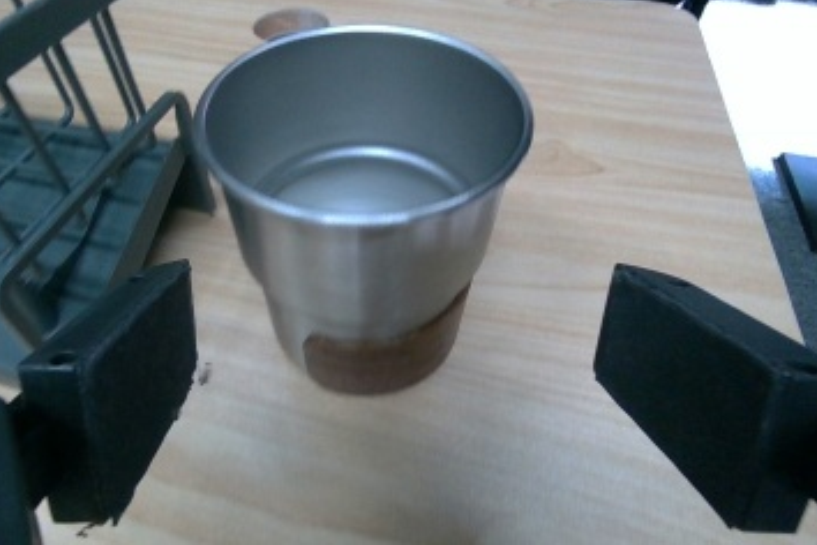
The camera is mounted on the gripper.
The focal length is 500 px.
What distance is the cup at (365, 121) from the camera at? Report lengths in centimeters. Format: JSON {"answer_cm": 15.3}
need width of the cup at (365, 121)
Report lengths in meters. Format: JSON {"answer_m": 0.071}
